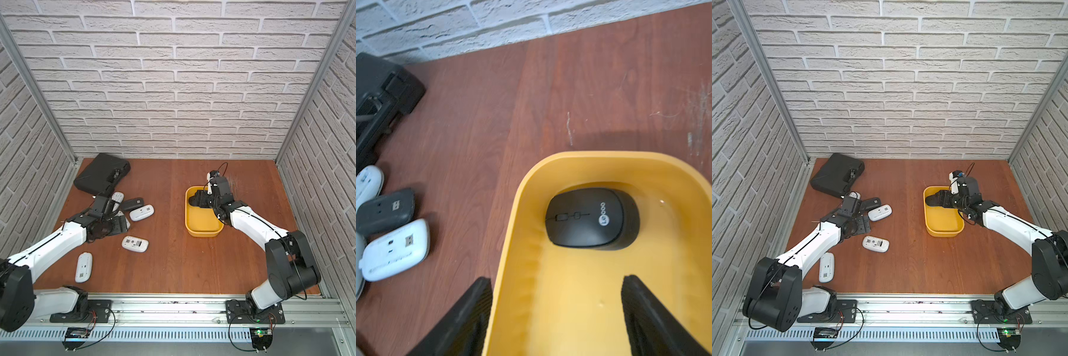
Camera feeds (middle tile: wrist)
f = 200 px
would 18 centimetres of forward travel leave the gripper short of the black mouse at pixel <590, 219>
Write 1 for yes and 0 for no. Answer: 0
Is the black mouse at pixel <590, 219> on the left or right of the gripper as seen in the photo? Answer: Right.
